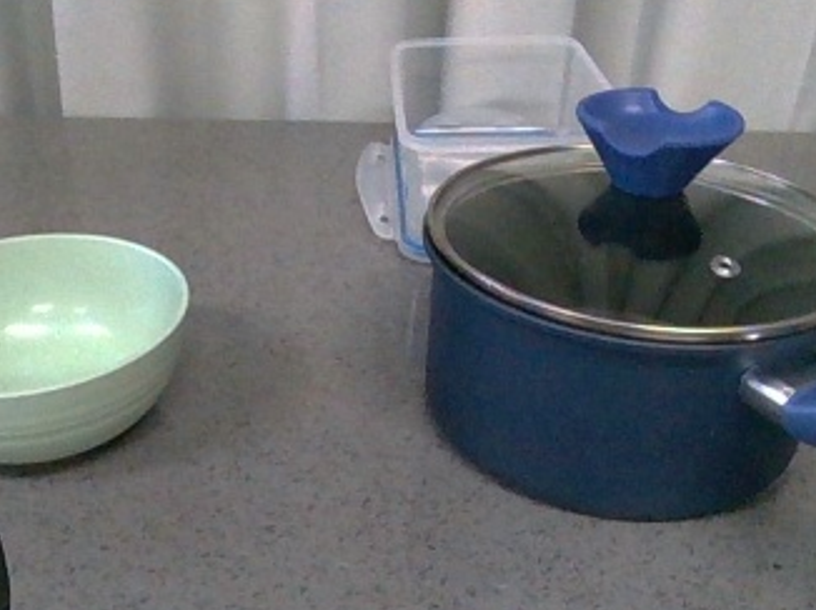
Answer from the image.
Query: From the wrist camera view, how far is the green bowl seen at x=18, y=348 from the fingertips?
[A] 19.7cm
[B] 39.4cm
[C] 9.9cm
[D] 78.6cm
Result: B
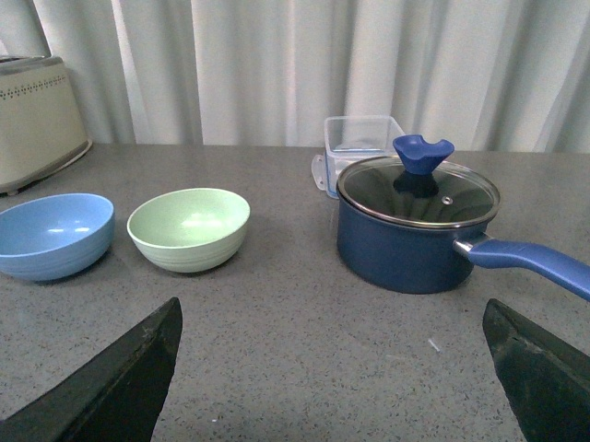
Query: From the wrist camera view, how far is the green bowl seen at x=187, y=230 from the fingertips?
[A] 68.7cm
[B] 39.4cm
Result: B
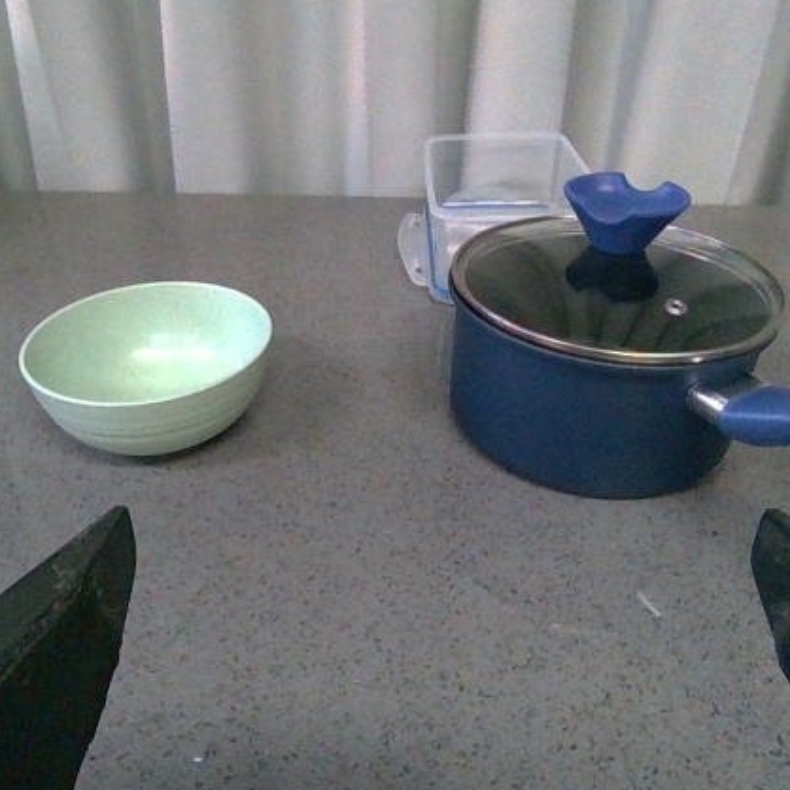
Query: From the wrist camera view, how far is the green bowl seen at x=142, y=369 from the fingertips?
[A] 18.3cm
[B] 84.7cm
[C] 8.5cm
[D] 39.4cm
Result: D
